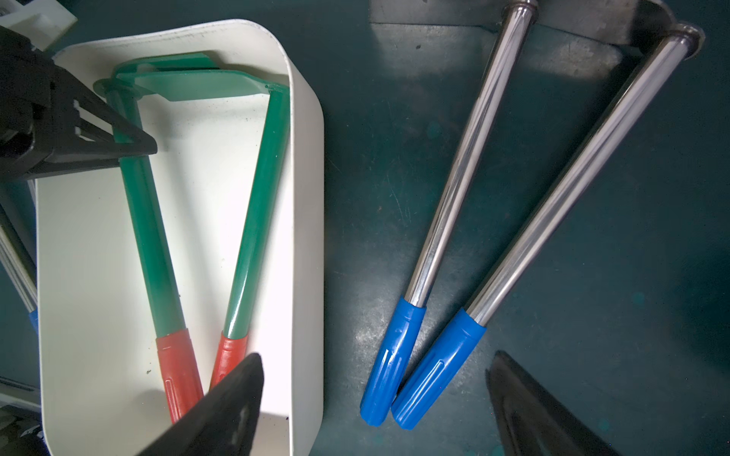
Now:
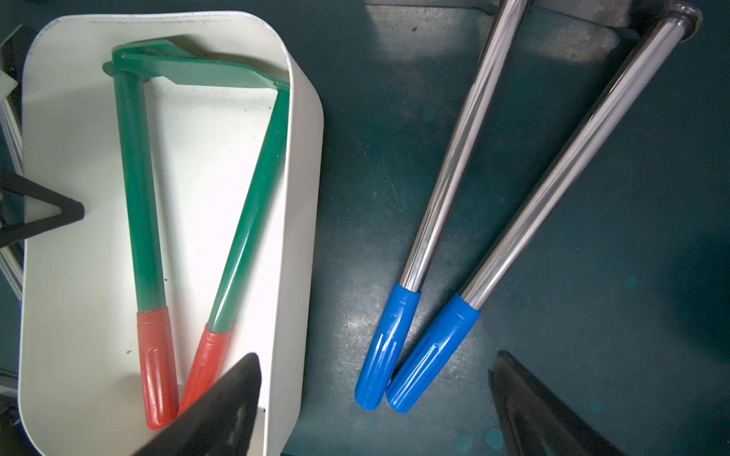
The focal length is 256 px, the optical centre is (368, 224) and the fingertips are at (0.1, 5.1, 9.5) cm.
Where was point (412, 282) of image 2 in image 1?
[417, 297]
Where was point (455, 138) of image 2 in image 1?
[459, 153]
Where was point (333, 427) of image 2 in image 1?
[339, 442]
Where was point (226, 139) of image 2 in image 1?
[229, 152]
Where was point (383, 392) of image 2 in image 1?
[388, 407]
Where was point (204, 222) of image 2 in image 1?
[213, 233]
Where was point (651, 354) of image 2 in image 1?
[660, 371]
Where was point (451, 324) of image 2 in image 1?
[456, 340]
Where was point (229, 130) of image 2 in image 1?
[231, 140]
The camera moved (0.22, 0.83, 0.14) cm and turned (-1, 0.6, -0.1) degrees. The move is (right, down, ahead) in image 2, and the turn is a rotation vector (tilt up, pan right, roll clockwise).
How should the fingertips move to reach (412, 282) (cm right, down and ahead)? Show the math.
In image 1: (417, 297)
Lens distortion: small, but non-square pixels can throw off triangulation
Estimated depth: about 22.4 cm
Right of the camera: about 3.9 cm
Down from the camera: about 4.7 cm
From the fingertips = (right, down, depth) - fingertips = (3.9, 4.7, 22.4) - (0.1, 5.1, 9.5) = (3.8, -0.4, 12.9) cm
Would closing now pinch that exact spot? no
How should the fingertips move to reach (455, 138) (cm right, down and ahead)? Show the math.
In image 1: (459, 153)
Lens distortion: small, but non-square pixels can throw off triangulation
Estimated depth: about 21.1 cm
Right of the camera: about 7.1 cm
Down from the camera: about -6.6 cm
From the fingertips = (right, down, depth) - fingertips = (7.1, -6.6, 21.1) - (0.1, 5.1, 9.5) = (7.0, -11.7, 11.6) cm
Would closing now pinch that exact spot? no
